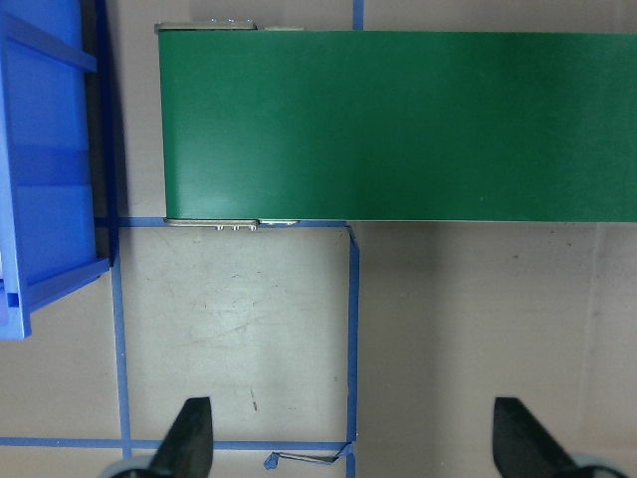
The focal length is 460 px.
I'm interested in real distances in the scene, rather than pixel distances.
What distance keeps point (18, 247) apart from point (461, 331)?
39.6cm

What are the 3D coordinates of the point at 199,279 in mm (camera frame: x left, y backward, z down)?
(123, -467, 39)

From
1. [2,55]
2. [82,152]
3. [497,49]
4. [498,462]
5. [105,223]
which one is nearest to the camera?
[498,462]

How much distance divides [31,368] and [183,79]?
346 mm

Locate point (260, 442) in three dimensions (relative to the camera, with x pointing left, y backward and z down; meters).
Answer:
(0.065, -0.492, 0.215)

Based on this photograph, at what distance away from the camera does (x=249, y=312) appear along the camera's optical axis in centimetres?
47.2

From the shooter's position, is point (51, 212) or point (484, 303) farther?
point (484, 303)

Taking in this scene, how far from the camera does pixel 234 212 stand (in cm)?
38.8

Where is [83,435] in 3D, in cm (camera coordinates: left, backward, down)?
(25.5, -49.4, 20.9)

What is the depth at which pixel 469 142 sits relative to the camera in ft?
1.245

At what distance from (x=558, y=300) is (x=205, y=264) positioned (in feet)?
1.178

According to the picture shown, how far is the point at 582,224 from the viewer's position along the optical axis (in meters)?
0.455

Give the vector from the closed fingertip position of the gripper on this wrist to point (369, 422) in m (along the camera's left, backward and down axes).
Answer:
(-0.039, -0.328, 0.135)

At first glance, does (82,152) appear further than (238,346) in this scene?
No

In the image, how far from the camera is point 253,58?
14.59 inches

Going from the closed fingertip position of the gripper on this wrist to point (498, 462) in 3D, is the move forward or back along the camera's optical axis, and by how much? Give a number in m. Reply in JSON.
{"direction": "back", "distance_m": 0.018}

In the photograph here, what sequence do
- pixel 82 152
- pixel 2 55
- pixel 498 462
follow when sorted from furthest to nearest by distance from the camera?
pixel 82 152
pixel 2 55
pixel 498 462

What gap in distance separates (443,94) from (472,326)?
0.771 feet

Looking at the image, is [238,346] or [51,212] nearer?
[51,212]

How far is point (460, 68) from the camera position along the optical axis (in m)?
0.371

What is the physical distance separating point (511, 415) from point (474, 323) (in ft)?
1.167

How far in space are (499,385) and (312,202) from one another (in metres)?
0.283

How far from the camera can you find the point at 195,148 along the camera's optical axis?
14.99 inches

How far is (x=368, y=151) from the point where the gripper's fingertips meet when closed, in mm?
258

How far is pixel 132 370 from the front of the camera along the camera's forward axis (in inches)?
19.00

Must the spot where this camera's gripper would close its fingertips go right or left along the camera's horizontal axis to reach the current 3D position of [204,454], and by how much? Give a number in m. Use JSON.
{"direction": "left", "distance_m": 0.047}

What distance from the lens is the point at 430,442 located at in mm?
491
